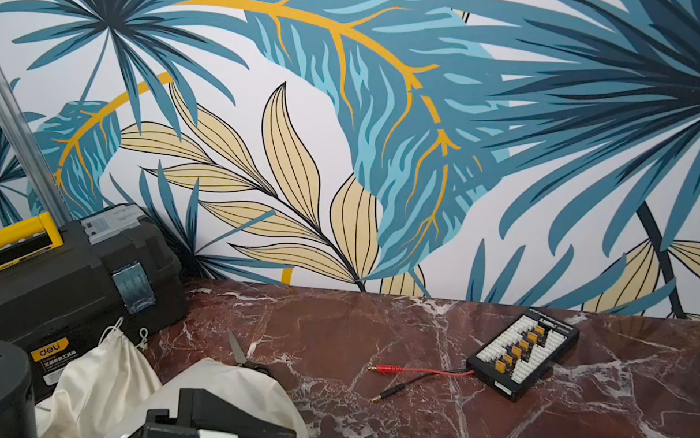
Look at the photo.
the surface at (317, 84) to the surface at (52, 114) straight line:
54.7 cm.
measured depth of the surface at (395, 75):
55.9 cm.
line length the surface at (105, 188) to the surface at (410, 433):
71.7 cm.
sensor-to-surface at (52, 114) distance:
70.4 cm.
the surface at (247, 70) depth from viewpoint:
59.5 cm.
